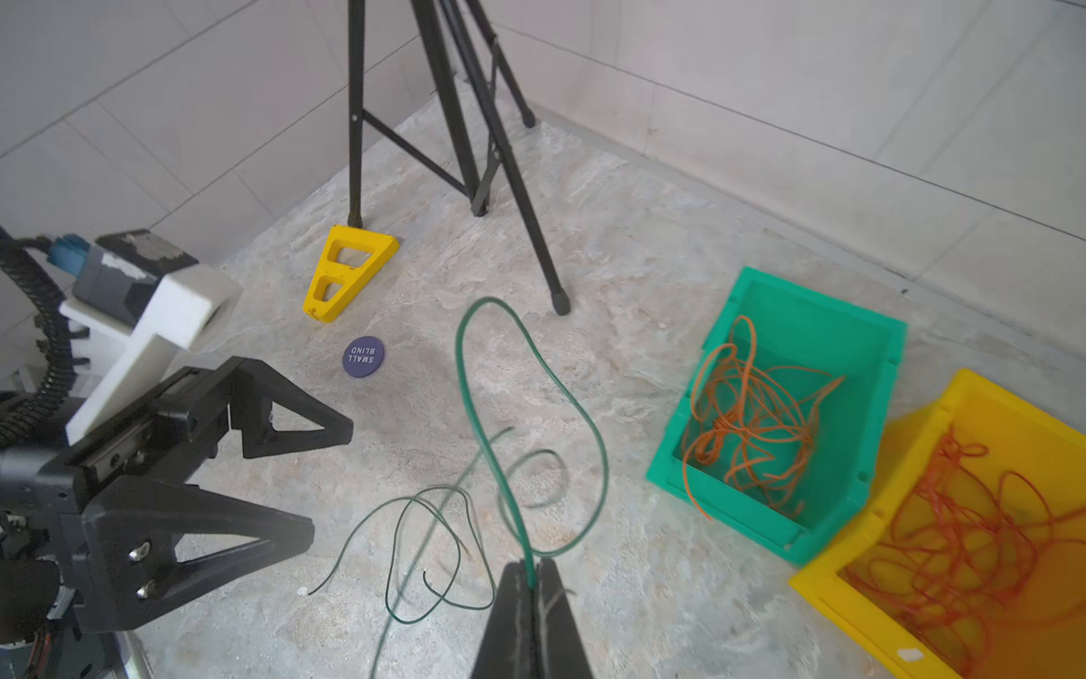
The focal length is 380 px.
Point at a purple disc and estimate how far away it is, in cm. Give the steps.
Location: (363, 357)
Endpoints: (342, 357), (384, 357)
Size in the image = 384 - 342 = 42 px
Actual size ≈ 5.1 cm
Depth = focal length · actual size / size in the image = 380 · 5.1 / 42 = 46.1 cm
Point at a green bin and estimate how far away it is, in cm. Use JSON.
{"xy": [824, 306], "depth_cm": 30.4}
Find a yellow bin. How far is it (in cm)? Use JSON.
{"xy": [968, 400], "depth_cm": 27.0}
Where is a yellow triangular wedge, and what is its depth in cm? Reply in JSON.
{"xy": [346, 270], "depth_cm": 48.3}
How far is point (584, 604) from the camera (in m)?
0.31
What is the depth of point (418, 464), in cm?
37.9
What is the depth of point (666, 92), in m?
0.46
